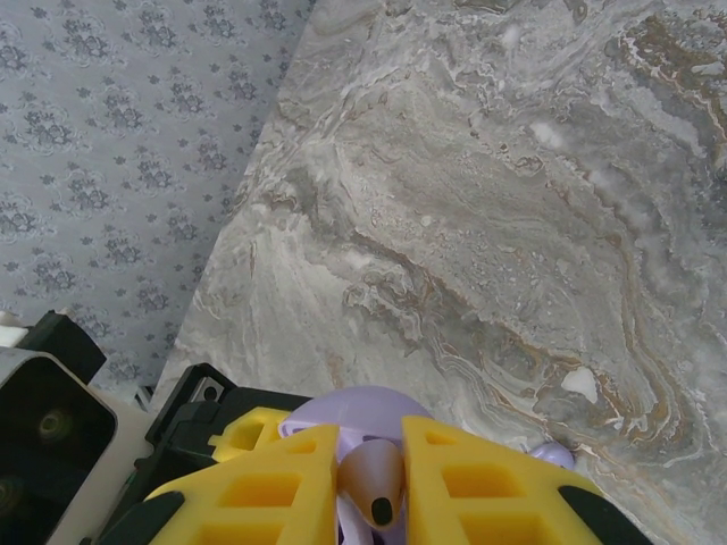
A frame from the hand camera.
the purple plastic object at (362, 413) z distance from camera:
4.1 inches
